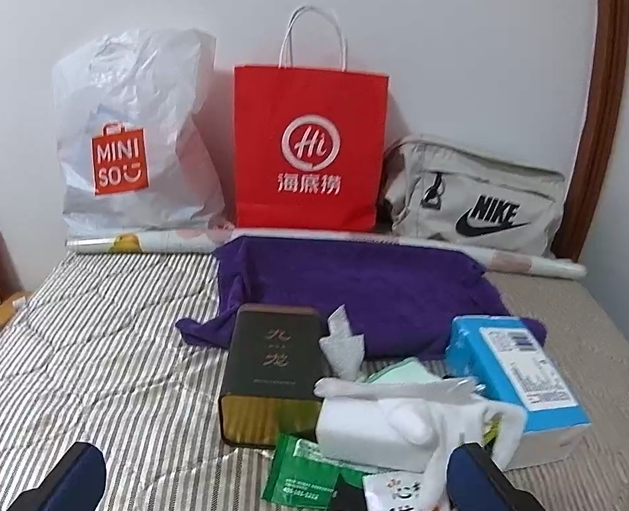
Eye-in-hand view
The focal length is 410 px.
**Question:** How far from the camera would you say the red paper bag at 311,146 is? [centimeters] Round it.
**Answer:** 60 centimeters

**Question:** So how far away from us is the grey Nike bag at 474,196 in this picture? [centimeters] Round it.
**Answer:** 63 centimeters

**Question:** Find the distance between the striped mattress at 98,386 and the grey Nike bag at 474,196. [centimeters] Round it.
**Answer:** 60 centimeters

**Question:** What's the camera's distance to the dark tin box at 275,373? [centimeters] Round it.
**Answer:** 30 centimeters

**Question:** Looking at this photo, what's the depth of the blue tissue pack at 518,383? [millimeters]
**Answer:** 316 millimeters

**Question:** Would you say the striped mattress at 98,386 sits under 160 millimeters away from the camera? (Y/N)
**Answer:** N

